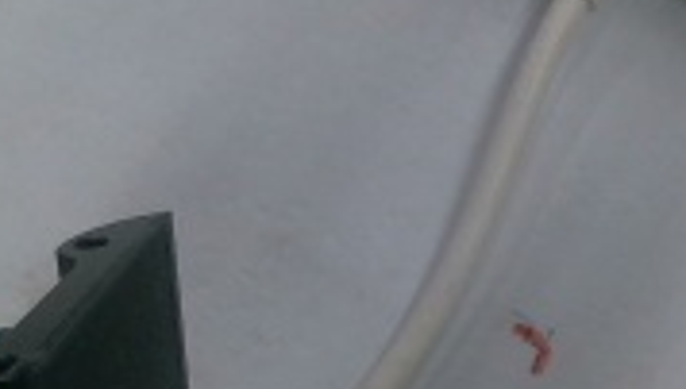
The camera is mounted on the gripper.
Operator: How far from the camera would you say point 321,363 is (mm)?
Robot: 176 mm.
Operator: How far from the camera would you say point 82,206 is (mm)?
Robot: 190 mm.
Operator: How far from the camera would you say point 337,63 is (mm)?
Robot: 189 mm.
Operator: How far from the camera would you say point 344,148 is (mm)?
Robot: 185 mm.
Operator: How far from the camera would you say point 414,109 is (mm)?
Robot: 185 mm.
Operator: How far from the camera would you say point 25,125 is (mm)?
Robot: 196 mm.
